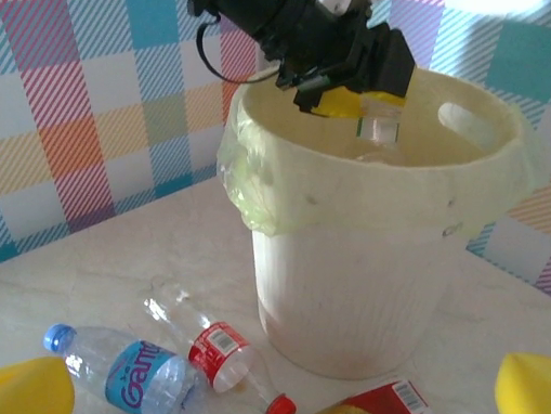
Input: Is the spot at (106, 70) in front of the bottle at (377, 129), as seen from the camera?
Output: Nope
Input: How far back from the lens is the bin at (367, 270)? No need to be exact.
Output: The depth is 37 centimeters.
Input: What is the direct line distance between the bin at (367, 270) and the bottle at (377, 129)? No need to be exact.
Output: 13 centimeters
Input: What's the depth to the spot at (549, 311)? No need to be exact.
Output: I'd estimate 59 centimeters.
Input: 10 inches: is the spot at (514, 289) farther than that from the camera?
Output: Yep
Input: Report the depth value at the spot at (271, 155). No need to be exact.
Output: Approximately 35 centimeters.
